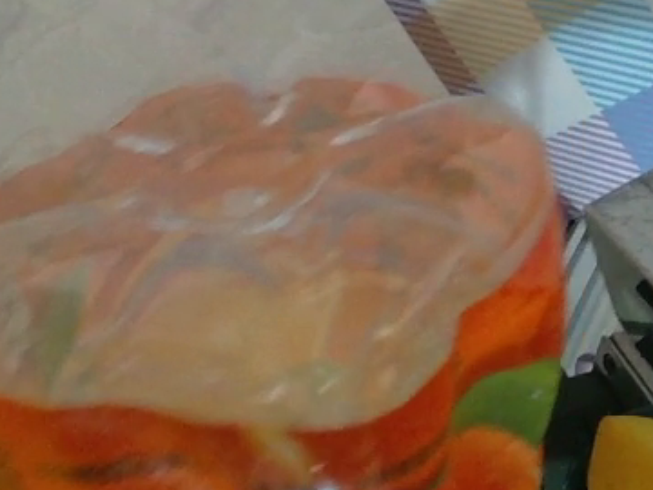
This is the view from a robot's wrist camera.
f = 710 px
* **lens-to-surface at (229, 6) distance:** 516 millimeters.
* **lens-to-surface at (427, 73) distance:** 645 millimeters.
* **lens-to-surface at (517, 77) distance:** 691 millimeters.
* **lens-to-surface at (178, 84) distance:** 466 millimeters.
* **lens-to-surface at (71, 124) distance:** 408 millimeters.
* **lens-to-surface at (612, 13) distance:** 611 millimeters.
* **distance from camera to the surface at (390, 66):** 614 millimeters.
